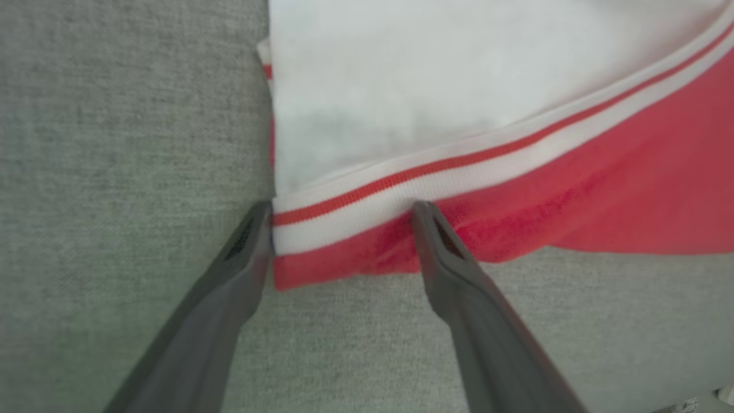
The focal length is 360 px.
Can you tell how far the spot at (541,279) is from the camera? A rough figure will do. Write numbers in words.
Fourteen centimetres.

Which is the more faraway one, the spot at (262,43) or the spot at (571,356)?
The spot at (571,356).

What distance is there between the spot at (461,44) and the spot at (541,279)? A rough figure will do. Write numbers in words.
Nine centimetres.

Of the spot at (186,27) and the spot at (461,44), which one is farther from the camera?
The spot at (461,44).

